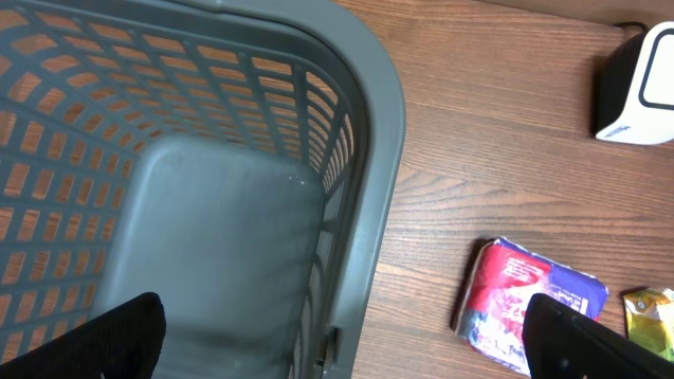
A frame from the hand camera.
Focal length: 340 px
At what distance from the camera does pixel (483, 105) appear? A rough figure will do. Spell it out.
four hundred fifty-two millimetres
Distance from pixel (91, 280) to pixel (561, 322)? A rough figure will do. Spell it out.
four hundred fifty-four millimetres
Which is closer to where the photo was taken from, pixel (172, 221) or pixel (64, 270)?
pixel (64, 270)
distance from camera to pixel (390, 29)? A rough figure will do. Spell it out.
four hundred sixty-seven millimetres
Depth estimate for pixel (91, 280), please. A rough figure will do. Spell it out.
three hundred eighty-three millimetres
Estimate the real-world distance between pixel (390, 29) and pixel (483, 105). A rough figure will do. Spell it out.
one hundred sixty-one millimetres
